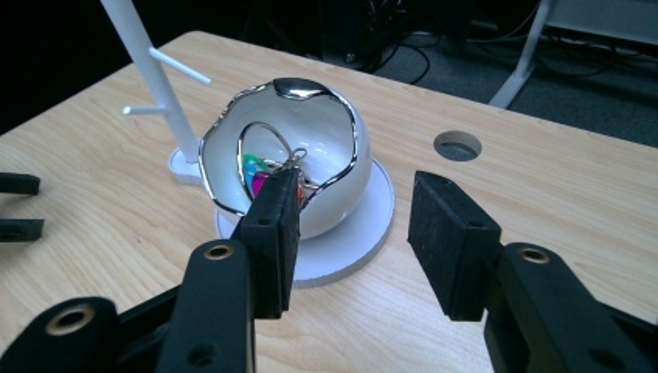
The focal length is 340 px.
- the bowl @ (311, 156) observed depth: 30.9 centimeters
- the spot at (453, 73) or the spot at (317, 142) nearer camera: the spot at (317, 142)
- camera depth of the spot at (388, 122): 40.2 centimeters
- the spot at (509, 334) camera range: 6.8 centimeters
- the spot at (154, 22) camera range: 121.1 centimeters
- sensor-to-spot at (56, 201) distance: 37.5 centimeters
